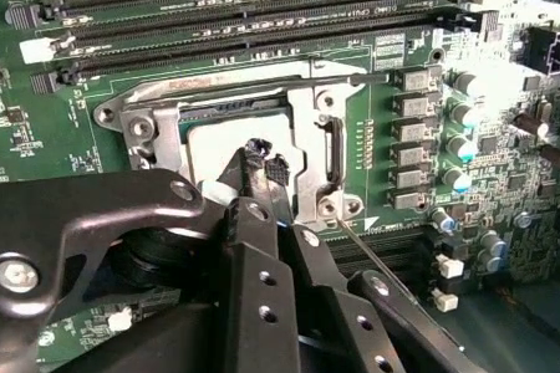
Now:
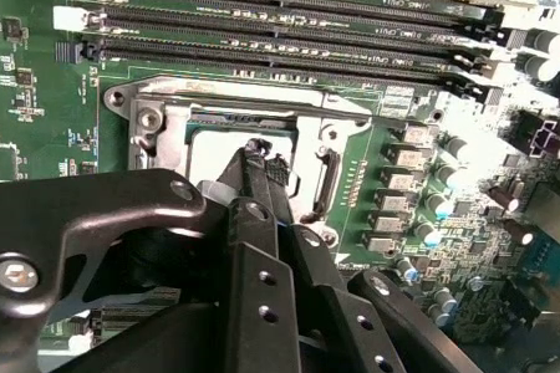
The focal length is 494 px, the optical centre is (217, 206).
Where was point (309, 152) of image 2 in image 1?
[308, 124]
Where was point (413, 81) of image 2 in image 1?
[401, 26]
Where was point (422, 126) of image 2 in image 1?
[422, 70]
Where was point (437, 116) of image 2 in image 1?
[437, 55]
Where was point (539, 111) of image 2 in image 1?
[550, 23]
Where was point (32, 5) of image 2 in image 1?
[6, 45]
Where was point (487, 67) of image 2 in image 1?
out of view
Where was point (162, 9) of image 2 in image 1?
[126, 18]
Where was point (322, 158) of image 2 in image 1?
[324, 126]
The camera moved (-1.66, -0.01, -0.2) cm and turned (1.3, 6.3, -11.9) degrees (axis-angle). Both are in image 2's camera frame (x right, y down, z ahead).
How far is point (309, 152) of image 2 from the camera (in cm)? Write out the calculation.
In image 1: (308, 124)
Lens distortion: small
Without the rotation = (308, 124) rotated by (-1.3, -6.3, 11.9) degrees = (266, 151)
Parallax in x = 266 - 309 = -43 px
Pixels from centre = 266 - 217 = 49 px
Depth = (focal length * move right - pixels from centre * move ahead) / parallax = (494 * (-1.66) - 49 * (-0.2)) / (-43) = (-820.04 - (-9.8)) / (-43) = -810.24 / (-43) = 18.8 cm
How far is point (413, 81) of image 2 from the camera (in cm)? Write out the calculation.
In image 1: (401, 26)
Lens distortion: small
Without the rotation = (401, 26) rotated by (-1.3, -6.3, 11.9) degrees = (371, 79)
Parallax in x = 371 - 413 = -42 px
Pixels from centre = 371 - 217 = 154 px
Depth = (focal length * move right - pixels from centre * move ahead) / parallax = (494 * (-1.66) - 154 * (-0.2)) / (-42) = (-820.04 - (-30.8)) / (-42) = -789.24 / (-42) = 18.8 cm
